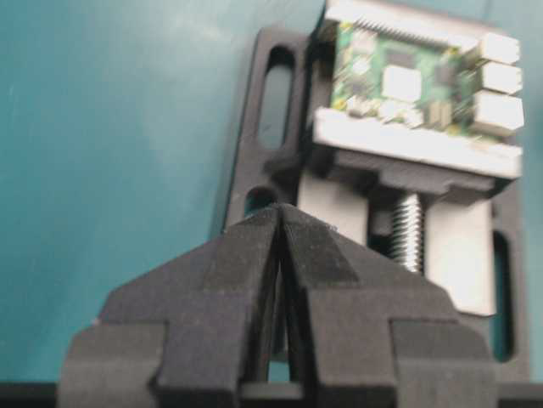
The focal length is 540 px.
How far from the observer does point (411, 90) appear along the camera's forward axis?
272mm

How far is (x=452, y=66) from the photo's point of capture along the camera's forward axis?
0.939 ft

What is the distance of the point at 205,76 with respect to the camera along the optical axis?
324mm

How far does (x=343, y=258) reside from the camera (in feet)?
0.33

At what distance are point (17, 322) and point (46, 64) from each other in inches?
5.78

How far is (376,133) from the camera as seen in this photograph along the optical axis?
258 mm

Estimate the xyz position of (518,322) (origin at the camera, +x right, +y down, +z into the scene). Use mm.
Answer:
(135, 64, 283)

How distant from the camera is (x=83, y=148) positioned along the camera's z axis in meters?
0.29

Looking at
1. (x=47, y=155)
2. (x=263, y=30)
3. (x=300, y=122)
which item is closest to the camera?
(x=47, y=155)

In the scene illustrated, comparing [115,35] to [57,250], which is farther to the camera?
[115,35]

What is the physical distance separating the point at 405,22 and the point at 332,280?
238mm

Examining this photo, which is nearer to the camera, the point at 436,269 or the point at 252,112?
the point at 436,269

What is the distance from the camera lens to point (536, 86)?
0.37 metres

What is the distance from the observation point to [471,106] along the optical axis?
0.875 feet

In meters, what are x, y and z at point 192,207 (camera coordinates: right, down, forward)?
(-0.037, 0.004, 0.287)

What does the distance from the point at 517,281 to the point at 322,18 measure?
17.8 centimetres

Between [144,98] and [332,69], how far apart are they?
0.355ft

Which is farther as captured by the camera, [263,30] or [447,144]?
[263,30]

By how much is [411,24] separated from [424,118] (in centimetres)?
5.8

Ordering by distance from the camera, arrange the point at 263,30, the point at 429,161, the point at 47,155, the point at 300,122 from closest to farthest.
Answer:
the point at 429,161 → the point at 47,155 → the point at 300,122 → the point at 263,30

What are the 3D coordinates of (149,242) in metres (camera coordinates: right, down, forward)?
(-0.057, 0.021, 0.275)

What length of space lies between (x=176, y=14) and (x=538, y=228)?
25.6 centimetres

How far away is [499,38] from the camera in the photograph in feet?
0.92
